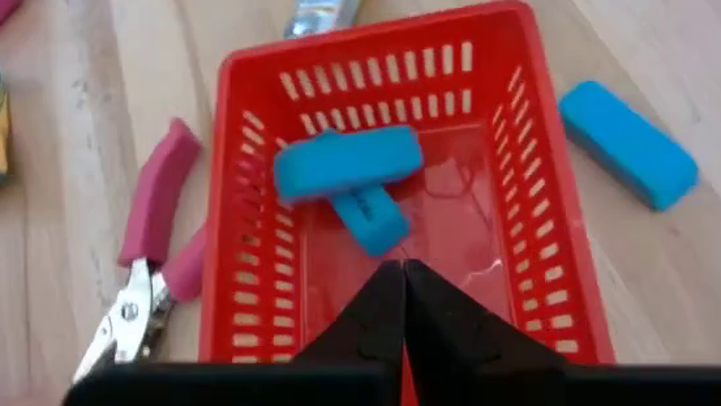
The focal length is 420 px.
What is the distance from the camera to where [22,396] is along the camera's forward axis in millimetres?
195

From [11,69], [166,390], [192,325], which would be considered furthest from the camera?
[11,69]

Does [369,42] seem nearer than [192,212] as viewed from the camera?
Yes

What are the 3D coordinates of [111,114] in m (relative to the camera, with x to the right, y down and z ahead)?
(-0.142, -0.050, 0.239)

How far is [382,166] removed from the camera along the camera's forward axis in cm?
17.1

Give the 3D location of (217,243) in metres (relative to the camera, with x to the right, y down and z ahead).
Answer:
(-0.047, 0.013, 0.139)

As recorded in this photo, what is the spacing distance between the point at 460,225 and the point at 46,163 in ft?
0.76

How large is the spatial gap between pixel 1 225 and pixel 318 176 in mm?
191

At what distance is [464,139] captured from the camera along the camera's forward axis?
188mm

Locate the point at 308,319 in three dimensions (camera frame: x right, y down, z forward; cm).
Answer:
(-2.2, 4.9, 17.7)

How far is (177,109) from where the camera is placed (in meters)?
0.23

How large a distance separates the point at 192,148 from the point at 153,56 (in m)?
0.08

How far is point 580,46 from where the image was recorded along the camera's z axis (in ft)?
0.63

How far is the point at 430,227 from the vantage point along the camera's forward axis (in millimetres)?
179

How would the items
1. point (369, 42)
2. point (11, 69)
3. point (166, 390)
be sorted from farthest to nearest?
point (11, 69)
point (369, 42)
point (166, 390)

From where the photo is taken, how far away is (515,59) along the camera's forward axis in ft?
0.47

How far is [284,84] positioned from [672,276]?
0.16m

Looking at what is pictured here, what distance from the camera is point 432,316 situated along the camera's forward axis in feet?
0.25

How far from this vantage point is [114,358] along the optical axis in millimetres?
179

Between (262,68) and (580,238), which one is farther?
(262,68)

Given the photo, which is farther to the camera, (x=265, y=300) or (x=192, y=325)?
(x=192, y=325)

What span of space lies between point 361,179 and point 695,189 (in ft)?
0.43

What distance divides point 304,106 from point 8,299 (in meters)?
0.18
